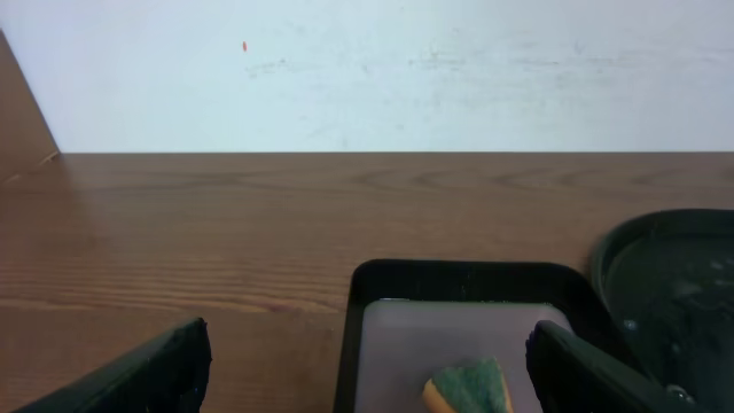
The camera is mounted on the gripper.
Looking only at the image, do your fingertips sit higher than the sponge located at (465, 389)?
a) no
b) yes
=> b
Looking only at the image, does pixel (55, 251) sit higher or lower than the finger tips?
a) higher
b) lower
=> a
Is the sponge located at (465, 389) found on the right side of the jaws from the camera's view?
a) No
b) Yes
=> b
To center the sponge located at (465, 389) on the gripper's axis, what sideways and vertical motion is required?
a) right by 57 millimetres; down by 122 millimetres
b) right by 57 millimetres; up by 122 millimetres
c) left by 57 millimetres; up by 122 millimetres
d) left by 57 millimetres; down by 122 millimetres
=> a
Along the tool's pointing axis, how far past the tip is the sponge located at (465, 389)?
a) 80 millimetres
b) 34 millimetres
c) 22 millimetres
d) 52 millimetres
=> a
